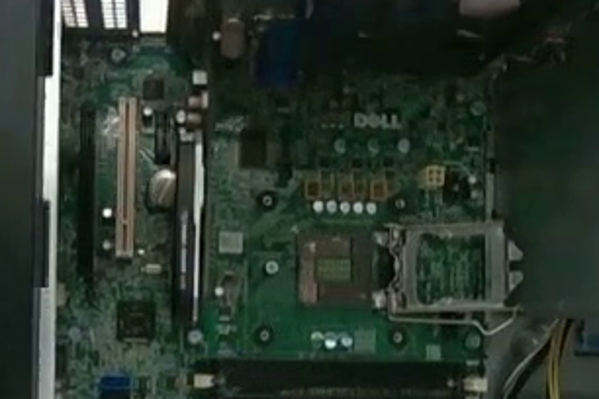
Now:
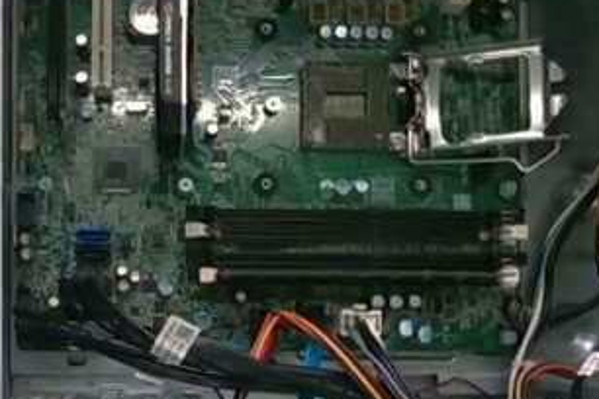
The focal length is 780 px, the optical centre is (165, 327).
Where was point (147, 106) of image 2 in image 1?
[163, 268]
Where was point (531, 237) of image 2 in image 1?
[491, 385]
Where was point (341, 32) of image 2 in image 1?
[332, 206]
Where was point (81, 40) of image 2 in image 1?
[107, 211]
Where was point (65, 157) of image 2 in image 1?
[91, 310]
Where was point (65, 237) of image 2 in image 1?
[90, 379]
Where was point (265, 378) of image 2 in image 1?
out of view
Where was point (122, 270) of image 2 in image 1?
out of view
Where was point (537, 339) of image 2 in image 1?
out of view
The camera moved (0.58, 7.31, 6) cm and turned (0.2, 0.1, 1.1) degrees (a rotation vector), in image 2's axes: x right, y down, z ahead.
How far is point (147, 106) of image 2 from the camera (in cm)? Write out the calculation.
In image 1: (163, 268)
Lens distortion: small
Without the rotation = (163, 268) rotated by (-0.2, -0.1, -1.1) degrees = (161, 271)
Shift in y = 271 - 106 = 165 px
Pixels from centre = 271 - 327 = -56 px
Depth = (focal length * move down - pixels from centre * move ahead) / shift = (780 * 7.31 - (-56) * 6) / 165 = (5701.8 - (-336)) / 165 = 6037.8 / 165 = 36.6 cm
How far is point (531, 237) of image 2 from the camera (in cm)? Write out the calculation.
In image 1: (491, 385)
Lens distortion: small
Without the rotation = (491, 385) rotated by (-0.2, -0.1, -1.1) degrees = (491, 381)
Shift in y = 381 - 237 = 144 px
Pixels from centre = 381 - 327 = 54 px
Depth = (focal length * move down - pixels from centre * move ahead) / shift = (780 * 7.31 - 54 * 6) / 144 = (5701.8 - 324) / 144 = 5377.8 / 144 = 37.3 cm
